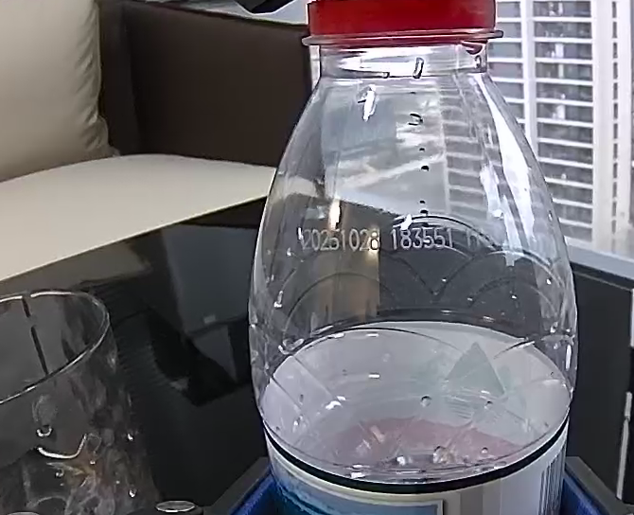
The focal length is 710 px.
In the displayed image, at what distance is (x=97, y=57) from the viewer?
4.548 ft

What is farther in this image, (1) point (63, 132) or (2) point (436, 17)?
(1) point (63, 132)

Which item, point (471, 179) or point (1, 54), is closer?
point (471, 179)

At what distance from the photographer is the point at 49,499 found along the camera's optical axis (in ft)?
0.54

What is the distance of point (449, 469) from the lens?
9.8cm

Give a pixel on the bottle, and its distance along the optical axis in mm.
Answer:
[412, 327], 96 mm

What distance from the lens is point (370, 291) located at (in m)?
0.10

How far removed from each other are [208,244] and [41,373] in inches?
13.45

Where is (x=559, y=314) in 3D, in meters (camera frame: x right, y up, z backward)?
(0.036, -0.008, -0.102)

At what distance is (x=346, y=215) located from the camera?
9.5cm

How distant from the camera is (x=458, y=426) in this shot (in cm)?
9.7

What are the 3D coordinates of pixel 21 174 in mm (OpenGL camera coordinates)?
(-576, 164, -1302)

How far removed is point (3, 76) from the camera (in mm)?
1237

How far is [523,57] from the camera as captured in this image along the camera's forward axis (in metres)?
1.48

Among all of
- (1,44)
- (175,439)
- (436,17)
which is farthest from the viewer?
(1,44)

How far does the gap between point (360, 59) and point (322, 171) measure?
0.02 meters

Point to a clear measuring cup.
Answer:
(3, 413)

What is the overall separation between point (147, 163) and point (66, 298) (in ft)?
3.44

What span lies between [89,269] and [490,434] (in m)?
0.51
